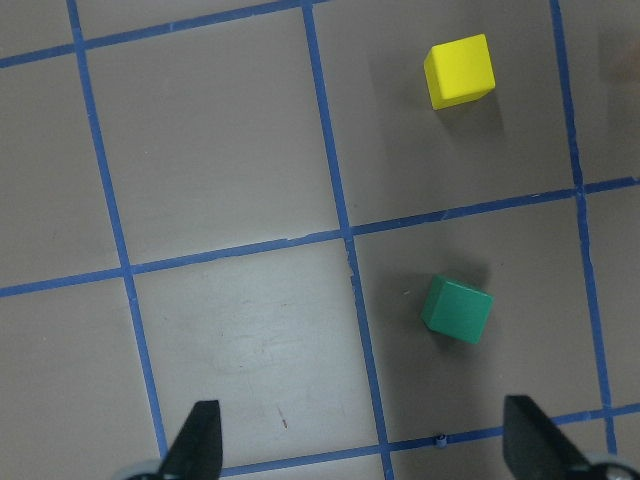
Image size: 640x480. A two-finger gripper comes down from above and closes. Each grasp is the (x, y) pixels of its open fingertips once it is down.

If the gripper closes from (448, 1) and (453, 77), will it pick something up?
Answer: No

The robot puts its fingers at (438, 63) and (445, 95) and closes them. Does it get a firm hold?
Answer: No

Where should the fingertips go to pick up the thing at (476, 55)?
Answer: [[443, 120], [463, 31]]

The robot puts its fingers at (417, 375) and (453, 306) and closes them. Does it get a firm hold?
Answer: No

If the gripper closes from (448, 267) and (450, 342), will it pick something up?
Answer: Yes

